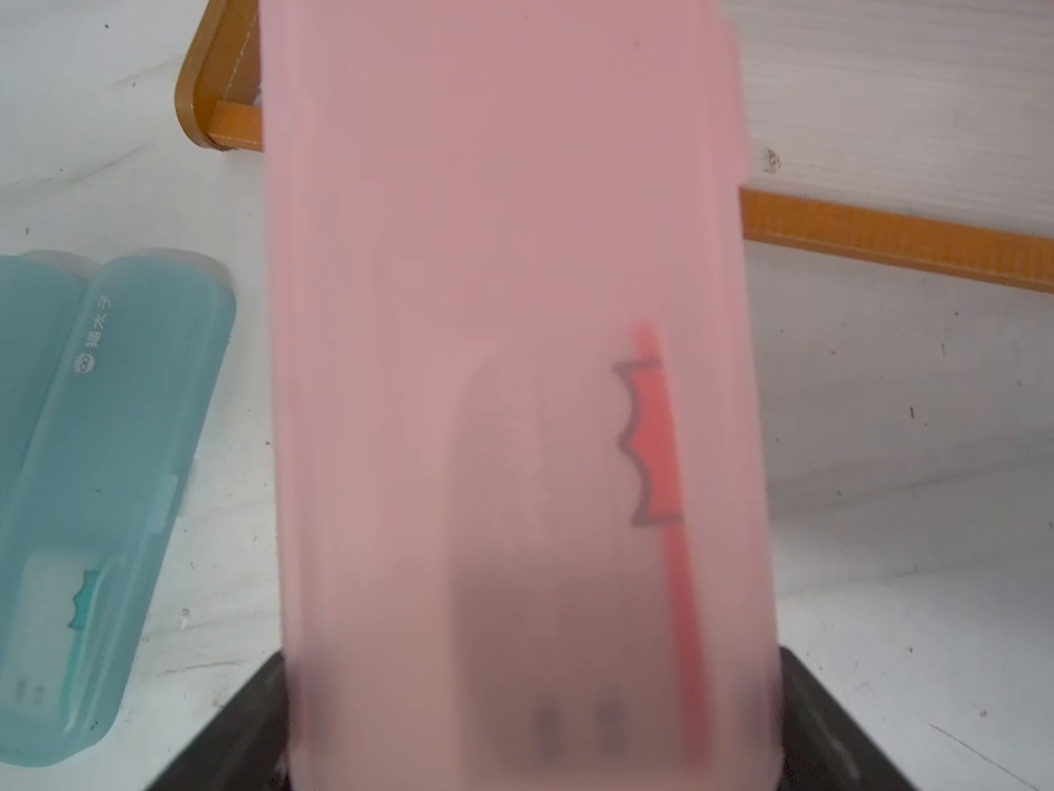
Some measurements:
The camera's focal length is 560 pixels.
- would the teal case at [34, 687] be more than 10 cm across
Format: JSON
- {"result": false}
